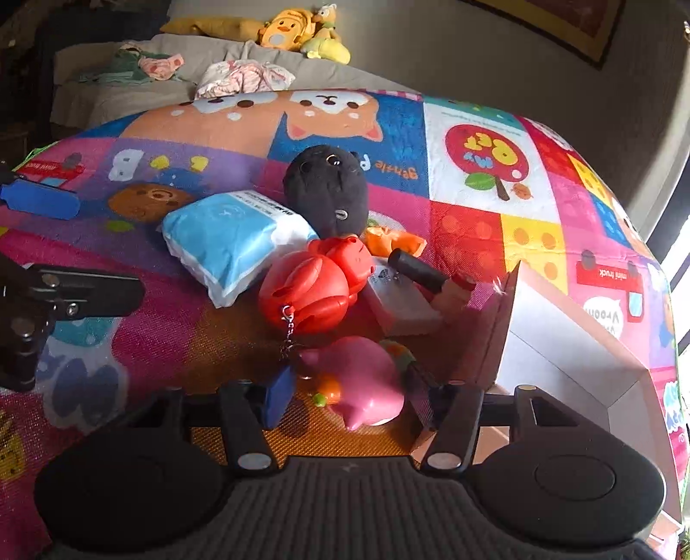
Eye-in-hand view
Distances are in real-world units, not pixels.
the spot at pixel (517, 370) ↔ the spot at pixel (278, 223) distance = 23.1 centimeters.
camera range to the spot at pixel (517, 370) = 25.2 centimeters.
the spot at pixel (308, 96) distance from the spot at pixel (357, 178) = 23.9 centimeters.
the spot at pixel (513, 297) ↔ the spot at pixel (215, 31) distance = 181.9 centimeters.
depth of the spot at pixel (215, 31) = 113.3 centimeters.
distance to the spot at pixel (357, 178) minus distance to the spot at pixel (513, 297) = 5.4 centimeters.
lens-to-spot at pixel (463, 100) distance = 101.6 centimeters.
